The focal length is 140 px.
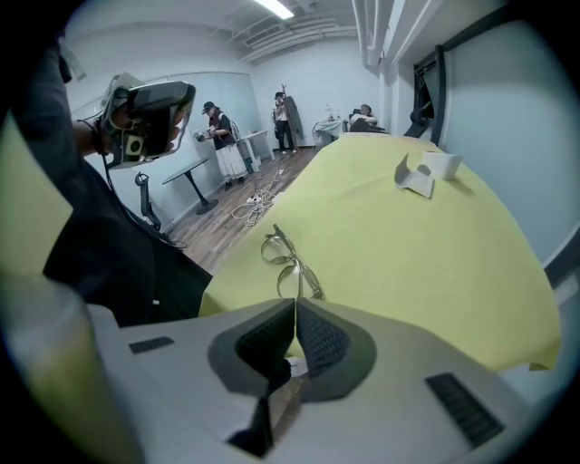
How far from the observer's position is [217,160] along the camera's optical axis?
2.292 metres

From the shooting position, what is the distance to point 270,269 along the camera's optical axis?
0.194 m

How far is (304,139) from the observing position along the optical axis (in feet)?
10.176

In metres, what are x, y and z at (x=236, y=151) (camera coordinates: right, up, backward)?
(-1.046, 1.368, -2.130)

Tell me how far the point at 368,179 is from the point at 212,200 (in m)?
2.404

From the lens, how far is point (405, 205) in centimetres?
23.9

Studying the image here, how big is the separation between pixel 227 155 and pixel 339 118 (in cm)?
248.5

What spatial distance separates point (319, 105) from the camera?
2.392m

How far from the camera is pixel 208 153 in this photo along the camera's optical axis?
6.920 ft

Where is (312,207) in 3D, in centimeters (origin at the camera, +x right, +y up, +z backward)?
(3.7, 4.6, -28.6)

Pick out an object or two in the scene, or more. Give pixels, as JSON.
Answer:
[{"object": "glasses", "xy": [288, 257]}]

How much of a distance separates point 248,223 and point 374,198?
144.0 centimetres

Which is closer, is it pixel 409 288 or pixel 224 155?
pixel 409 288

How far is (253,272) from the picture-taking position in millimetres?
195

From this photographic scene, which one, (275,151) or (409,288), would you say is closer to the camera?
(409,288)

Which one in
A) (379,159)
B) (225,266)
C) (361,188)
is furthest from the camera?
(379,159)

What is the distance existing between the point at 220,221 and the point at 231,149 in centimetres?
135.3

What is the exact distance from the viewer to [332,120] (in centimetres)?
244.9
